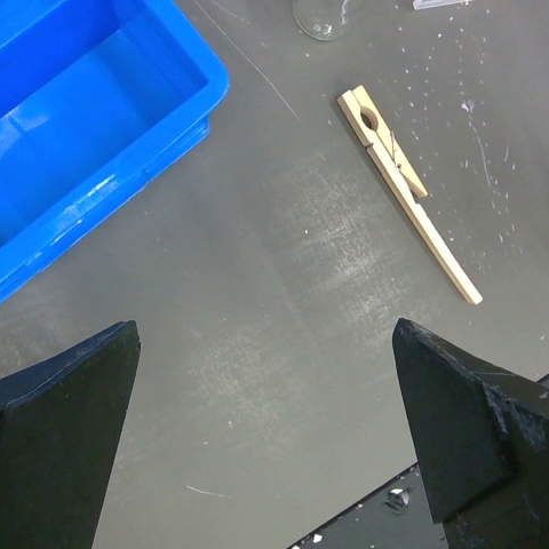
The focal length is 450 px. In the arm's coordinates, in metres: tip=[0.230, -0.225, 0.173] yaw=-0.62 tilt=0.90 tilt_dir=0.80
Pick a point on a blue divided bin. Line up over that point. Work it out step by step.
Blue divided bin: at (38, 111)
Going straight down, the gripper lands at: (224, 307)
Gap right in the image ≈ -0.116 m
Gap up in the image ≈ 0.123 m
Image right, in the arm's axes = (cos(yaw), sin(yaw)) = (cos(-0.62), sin(-0.62)) = (0.814, -0.581)
Image up, in the arm's axes = (-sin(yaw), cos(yaw)) = (0.581, 0.814)
Move = gap right × image right + gap up × image up = -0.116 × (0.814, -0.581) + 0.123 × (0.581, 0.814) = (-0.023, 0.168) m
Goal = tip + move = (0.230, -0.225) + (-0.023, 0.168) = (0.207, -0.057) m
Length of the move = √((-0.023)² + 0.168²) = 0.170 m
Lined up to begin with (within 0.02 m)? 0.170 ≥ 0.02, so no
